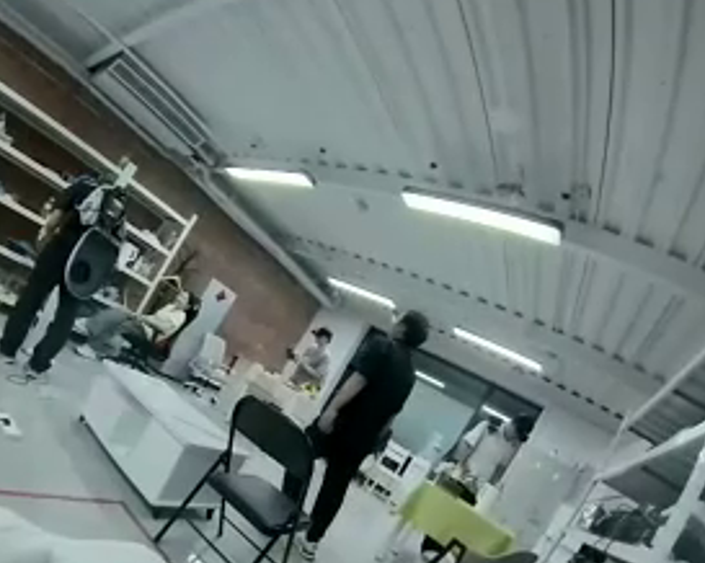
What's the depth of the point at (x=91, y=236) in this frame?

~241 centimetres.

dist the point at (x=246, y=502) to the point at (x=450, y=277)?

~421 centimetres.

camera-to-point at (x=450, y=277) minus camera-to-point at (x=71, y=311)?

~264 centimetres.

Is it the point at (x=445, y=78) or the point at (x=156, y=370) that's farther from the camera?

The point at (x=156, y=370).

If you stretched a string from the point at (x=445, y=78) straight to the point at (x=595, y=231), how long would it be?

~147 centimetres.

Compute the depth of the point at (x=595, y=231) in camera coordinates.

~278 centimetres.

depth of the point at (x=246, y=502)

~132 centimetres.

